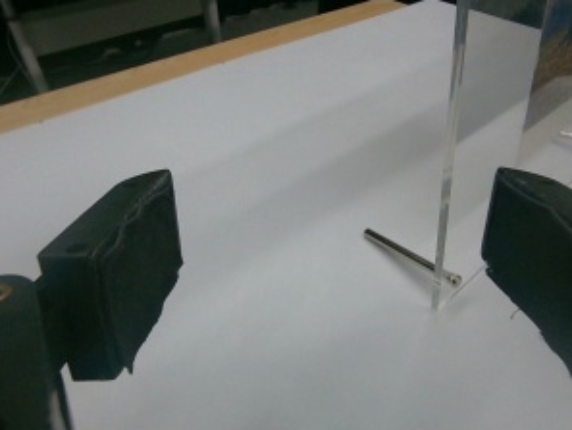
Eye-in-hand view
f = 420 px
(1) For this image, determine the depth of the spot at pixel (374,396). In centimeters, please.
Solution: about 20.3 centimeters
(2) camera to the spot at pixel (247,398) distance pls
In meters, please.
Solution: about 0.204 meters
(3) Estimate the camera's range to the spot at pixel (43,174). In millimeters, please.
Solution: about 333 millimeters
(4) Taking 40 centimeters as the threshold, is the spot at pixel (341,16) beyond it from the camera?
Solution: yes
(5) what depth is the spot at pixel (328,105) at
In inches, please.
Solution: about 16.3 inches
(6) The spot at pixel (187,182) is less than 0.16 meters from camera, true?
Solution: no
